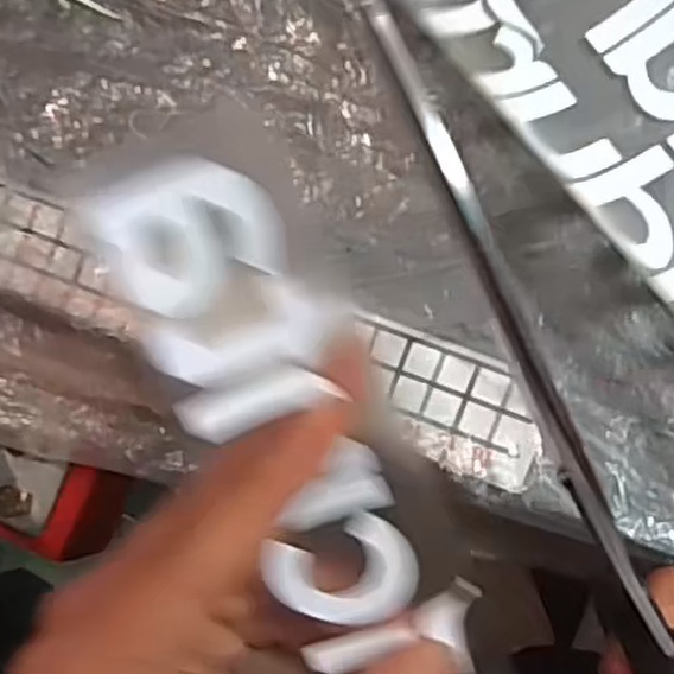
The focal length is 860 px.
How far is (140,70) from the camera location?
25.8 cm

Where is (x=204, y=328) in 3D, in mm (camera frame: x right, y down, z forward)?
(-27, -1, 175)

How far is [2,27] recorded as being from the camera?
0.873 ft

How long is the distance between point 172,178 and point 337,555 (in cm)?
9.1

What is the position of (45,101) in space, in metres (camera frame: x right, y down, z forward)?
(-0.087, -0.069, 0.259)

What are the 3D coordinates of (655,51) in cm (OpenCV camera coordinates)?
(8.5, -7.6, 23.9)

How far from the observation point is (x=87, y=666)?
180 mm

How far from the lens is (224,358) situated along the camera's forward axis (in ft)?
0.58

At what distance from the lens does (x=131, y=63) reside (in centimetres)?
25.9

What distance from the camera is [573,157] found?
0.734 feet

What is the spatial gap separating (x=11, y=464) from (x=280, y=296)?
0.468ft

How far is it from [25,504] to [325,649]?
11.6cm

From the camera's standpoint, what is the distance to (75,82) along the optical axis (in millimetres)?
259

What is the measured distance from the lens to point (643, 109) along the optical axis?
238 millimetres

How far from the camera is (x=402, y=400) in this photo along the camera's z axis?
0.24 metres
